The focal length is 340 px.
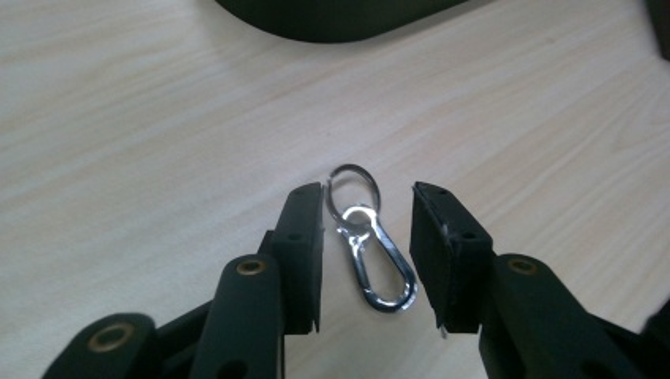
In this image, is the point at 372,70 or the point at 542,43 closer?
the point at 372,70

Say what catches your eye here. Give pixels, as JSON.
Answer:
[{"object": "key ring", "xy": [378, 261]}]

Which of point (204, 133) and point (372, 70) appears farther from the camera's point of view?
point (372, 70)

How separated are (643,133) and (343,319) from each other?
0.724 feet

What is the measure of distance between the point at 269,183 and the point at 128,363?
109 millimetres

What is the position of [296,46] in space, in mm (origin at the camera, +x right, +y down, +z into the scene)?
(-21, -77, 185)

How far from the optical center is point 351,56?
0.19 metres

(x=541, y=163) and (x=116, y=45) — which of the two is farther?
(x=541, y=163)

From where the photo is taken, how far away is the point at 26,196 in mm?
135

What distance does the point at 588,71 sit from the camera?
0.22 meters

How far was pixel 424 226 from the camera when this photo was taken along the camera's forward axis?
9.3 centimetres

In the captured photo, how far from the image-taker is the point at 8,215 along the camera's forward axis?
13.1 cm

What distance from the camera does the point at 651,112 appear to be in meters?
0.22

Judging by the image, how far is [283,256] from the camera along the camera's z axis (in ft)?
0.25

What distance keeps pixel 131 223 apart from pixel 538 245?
187 mm

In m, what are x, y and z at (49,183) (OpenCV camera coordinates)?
(-0.116, -0.002, 0.138)

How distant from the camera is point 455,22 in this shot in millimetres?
215

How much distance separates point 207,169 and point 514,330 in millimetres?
132
